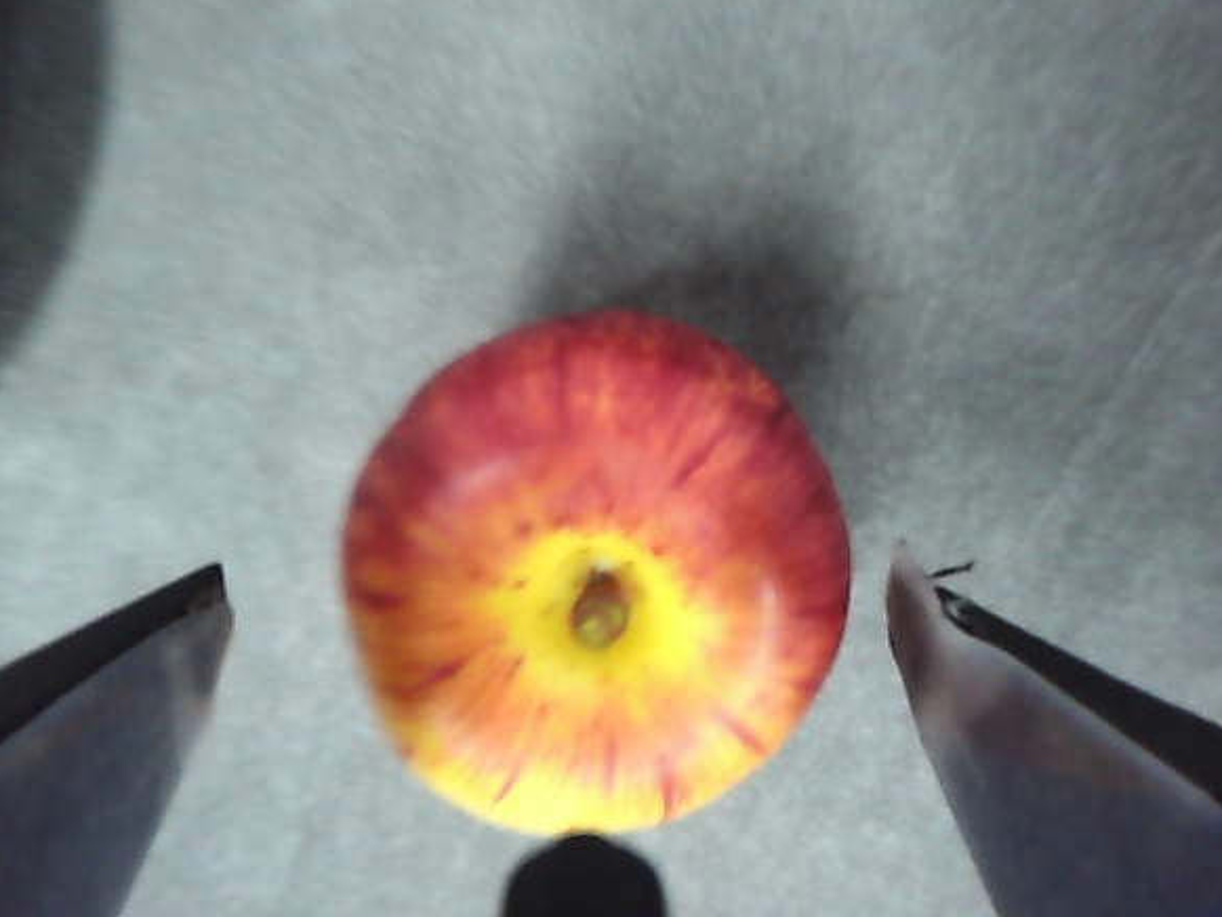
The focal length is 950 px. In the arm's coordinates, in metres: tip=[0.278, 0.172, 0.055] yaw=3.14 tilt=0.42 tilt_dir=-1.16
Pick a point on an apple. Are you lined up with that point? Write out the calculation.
Apple: at (596, 568)
Going straight down, the gripper lands at: (569, 592)
Error right in the picture: about 0.005 m
Error up in the picture: about 0.005 m
Picture right, in the arm's axes = (cos(yaw), sin(yaw)) = (cos(3.14), sin(3.14)) = (-1.000, 0.002)
Picture up, in the arm's axes = (-sin(yaw), cos(yaw)) = (-0.002, -1.000)
Move = error right * picture right + error up * picture up = 0.005 * (-1.000, 0.002) + 0.005 * (-0.002, -1.000) = (-0.005, -0.005) m
Target = tip + move = (0.278, 0.172) + (-0.005, -0.005) = (0.273, 0.167) m
Distance to move = sqrt((-0.005)^2 + (-0.005)^2) = 0.007 m
Lined up (within 0.02 m)? 0.007 < 0.02, so yes
